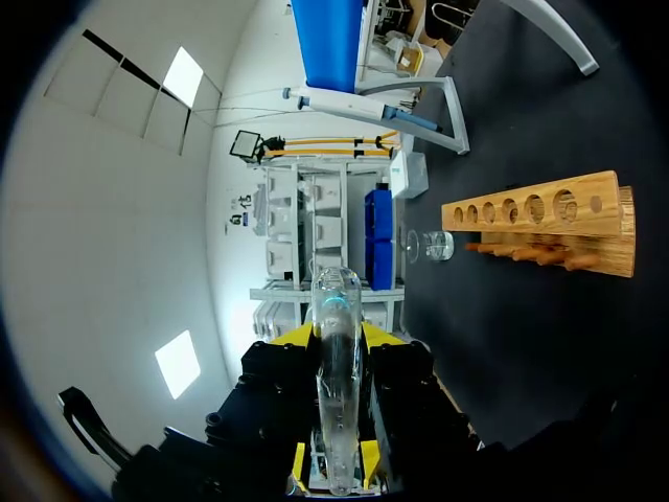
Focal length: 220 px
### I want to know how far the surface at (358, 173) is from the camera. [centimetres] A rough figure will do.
about 225 centimetres

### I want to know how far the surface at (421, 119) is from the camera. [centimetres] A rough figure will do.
about 26 centimetres

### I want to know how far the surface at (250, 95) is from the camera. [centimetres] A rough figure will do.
about 228 centimetres

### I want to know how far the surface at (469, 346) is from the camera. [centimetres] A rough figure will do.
about 31 centimetres

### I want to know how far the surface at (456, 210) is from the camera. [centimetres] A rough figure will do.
about 24 centimetres

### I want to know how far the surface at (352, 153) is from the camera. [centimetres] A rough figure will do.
about 166 centimetres

